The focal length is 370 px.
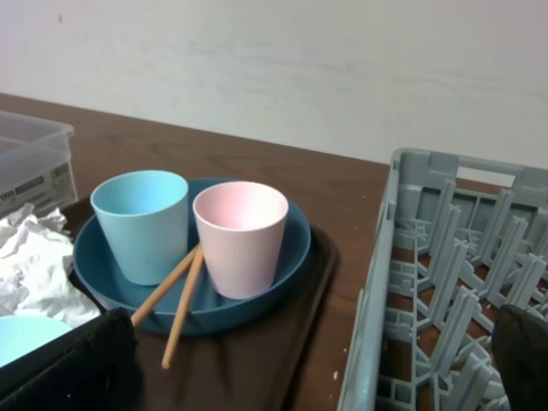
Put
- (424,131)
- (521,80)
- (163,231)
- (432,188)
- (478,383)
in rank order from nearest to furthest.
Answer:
(478,383) → (163,231) → (432,188) → (521,80) → (424,131)

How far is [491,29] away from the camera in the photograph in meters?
0.451

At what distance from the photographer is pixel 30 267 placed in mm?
307

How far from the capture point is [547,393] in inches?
2.97

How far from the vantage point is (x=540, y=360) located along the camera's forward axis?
7.3cm

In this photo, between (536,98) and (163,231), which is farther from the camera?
(536,98)

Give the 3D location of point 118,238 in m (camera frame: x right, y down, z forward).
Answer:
(-0.120, 0.025, 0.298)

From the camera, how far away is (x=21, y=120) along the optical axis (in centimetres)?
43.6

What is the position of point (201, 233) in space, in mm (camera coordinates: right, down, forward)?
(-54, 21, 288)

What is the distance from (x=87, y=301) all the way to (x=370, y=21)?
0.478 meters

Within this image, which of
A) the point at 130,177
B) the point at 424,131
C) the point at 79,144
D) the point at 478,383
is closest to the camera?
the point at 478,383

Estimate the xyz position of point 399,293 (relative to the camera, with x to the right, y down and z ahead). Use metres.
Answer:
(0.113, 0.080, 0.327)

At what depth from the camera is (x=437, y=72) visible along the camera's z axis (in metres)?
0.499

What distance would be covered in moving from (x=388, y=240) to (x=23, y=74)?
857 millimetres

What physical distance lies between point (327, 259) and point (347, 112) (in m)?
0.288

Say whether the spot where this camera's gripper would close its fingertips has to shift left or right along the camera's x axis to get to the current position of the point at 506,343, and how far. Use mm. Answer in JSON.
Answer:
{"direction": "right", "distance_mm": 49}

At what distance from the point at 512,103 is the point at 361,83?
21.1 cm

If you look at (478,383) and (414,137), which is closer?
(478,383)

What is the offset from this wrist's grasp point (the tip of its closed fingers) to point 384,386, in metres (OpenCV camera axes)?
(0.066, 0.087, 0.148)

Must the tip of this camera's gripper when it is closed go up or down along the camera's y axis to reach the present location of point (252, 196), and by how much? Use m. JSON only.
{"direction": "up", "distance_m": 0.042}

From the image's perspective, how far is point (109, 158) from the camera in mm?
577

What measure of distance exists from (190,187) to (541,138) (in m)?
0.477

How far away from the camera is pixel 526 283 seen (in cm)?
28.5

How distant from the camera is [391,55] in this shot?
0.512m

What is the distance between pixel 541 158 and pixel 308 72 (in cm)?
36.4

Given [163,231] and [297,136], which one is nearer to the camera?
[163,231]

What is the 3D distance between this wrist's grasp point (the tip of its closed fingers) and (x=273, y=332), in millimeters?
216
